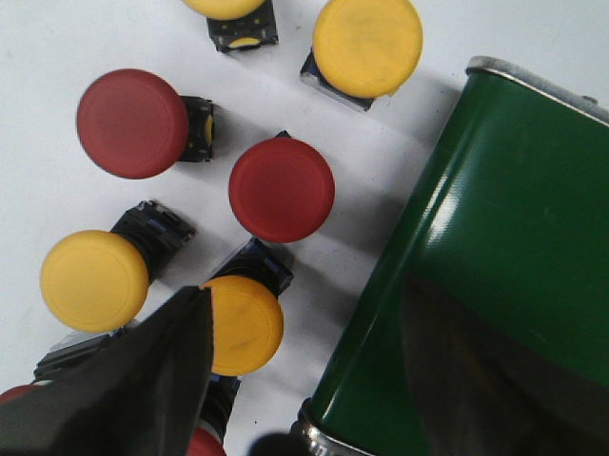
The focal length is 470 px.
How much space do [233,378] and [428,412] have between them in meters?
0.15

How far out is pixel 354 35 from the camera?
0.16 metres

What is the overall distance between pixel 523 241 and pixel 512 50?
11.1 cm

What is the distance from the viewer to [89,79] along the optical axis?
23.4 centimetres

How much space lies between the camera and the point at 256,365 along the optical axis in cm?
17.6

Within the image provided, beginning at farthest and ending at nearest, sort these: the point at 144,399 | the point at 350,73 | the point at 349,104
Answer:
the point at 349,104
the point at 350,73
the point at 144,399

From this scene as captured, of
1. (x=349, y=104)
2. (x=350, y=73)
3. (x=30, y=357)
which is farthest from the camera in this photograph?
(x=30, y=357)

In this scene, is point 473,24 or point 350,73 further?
point 473,24

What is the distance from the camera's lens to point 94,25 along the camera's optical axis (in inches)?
9.08

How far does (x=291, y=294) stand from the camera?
0.820 ft

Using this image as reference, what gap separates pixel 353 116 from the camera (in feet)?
0.78

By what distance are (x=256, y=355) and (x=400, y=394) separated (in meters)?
0.06

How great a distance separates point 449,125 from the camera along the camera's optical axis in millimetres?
179

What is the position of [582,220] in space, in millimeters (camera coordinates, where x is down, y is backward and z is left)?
(5, -175, -103)

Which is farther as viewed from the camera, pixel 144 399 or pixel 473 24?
pixel 473 24

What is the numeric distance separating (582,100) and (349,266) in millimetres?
130

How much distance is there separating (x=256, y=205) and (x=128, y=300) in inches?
2.30

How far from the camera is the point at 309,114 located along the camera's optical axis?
9.38 inches

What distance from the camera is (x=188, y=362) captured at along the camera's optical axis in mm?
100

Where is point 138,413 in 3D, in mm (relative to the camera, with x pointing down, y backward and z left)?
(33, -75, 27)

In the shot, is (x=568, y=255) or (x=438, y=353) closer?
(x=438, y=353)

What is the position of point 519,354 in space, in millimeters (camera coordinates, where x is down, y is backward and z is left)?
(26, -82, -37)

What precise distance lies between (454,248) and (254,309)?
0.256 ft
